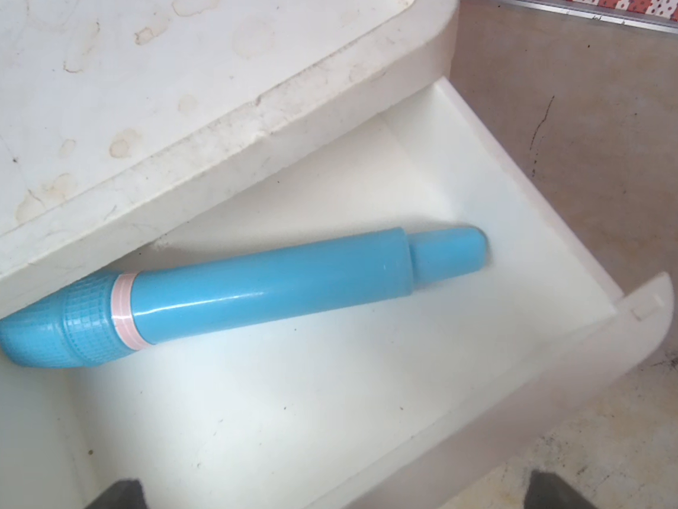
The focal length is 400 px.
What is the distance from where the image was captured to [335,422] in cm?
18.5

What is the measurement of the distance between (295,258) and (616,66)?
0.436m

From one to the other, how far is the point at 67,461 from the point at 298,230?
161 millimetres

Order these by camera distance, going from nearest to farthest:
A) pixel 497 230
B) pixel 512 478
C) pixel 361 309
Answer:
pixel 497 230 → pixel 361 309 → pixel 512 478

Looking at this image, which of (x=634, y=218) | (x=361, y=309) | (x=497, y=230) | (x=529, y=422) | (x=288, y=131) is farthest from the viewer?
(x=634, y=218)

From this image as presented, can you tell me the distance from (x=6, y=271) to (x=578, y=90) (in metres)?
0.497

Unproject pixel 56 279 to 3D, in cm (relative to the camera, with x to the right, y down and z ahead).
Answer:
(-11.3, 1.0, 15.6)

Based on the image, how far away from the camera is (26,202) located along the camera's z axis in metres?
0.166

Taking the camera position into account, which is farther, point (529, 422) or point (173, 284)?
point (173, 284)

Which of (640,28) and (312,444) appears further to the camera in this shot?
(640,28)

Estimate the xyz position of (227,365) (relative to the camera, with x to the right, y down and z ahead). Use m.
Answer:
(-0.058, 0.055, 0.202)

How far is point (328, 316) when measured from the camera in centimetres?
20.2

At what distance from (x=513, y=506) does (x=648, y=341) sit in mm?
232

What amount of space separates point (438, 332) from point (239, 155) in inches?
4.61

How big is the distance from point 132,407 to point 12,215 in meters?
0.102

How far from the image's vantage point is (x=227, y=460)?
0.615ft

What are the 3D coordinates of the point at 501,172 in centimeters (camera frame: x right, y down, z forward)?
(6.3, -2.9, 15.8)

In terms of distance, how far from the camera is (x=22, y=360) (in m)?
0.191

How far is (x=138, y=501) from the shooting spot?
9.1 cm

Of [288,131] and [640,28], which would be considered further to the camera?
[640,28]

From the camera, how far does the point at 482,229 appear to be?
0.629 feet

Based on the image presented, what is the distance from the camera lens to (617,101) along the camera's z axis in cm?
42.0

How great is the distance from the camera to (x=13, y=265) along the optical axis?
0.145 m
